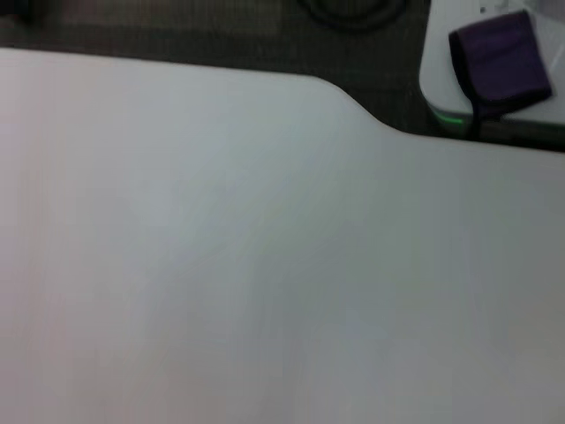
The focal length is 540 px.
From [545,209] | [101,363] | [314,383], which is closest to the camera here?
[545,209]

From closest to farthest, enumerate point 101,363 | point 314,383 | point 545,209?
point 545,209
point 314,383
point 101,363

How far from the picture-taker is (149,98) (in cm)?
34.0

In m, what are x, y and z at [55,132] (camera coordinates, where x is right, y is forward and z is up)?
(-0.150, 0.369, 0.056)

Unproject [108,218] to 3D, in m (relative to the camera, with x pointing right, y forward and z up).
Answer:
(-0.111, 0.355, -0.003)

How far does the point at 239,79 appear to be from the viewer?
317 millimetres

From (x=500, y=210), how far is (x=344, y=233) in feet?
0.260

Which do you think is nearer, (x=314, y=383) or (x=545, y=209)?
(x=545, y=209)

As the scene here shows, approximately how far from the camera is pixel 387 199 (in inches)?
11.31

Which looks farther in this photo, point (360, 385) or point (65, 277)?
point (65, 277)

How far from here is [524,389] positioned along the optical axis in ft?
0.869

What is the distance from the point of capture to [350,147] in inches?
11.57

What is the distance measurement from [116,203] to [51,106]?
8.4cm

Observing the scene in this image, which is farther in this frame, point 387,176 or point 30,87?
point 30,87

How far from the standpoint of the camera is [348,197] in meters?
0.295

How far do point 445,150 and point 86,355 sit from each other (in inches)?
10.39

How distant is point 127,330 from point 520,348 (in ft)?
0.763

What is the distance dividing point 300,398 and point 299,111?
6.43 inches

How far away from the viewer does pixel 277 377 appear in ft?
1.028

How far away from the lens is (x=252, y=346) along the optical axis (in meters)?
0.319

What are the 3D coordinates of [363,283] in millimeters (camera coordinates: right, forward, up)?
(47, 293, -38)

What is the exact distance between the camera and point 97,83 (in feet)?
1.162

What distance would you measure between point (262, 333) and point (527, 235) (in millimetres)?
152
